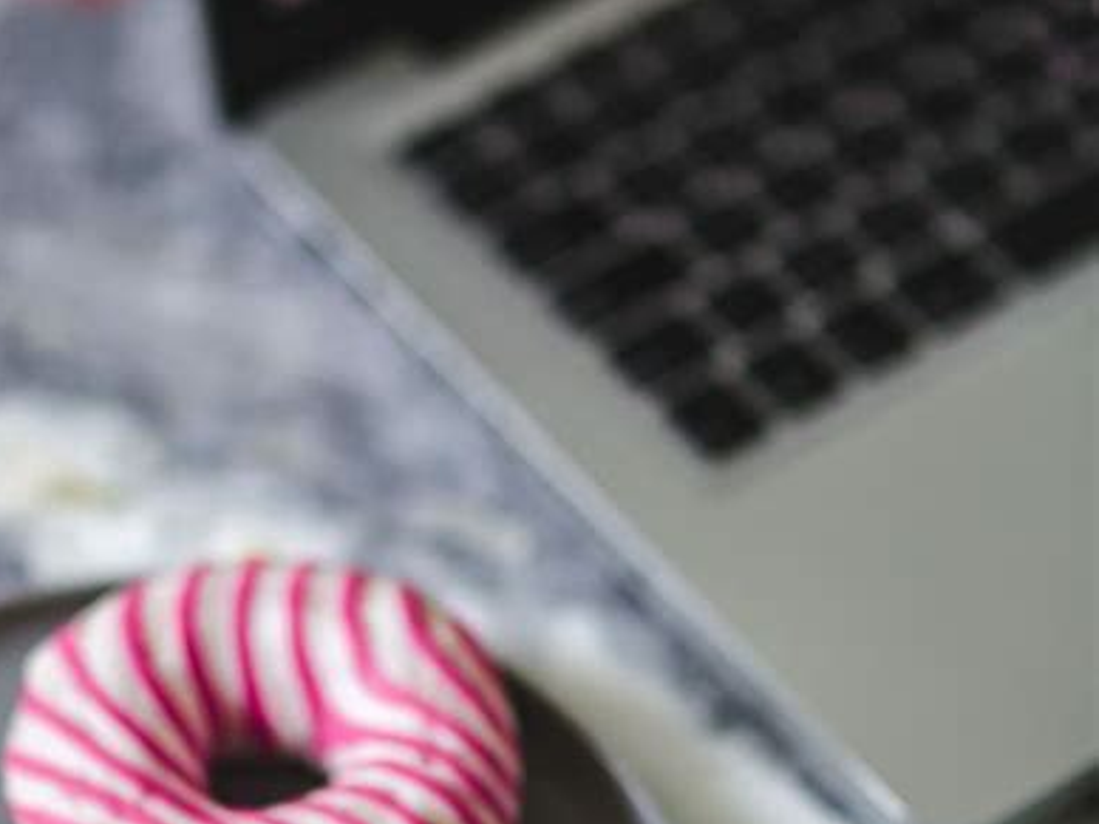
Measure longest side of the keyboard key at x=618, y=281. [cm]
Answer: roughly 2.6 cm
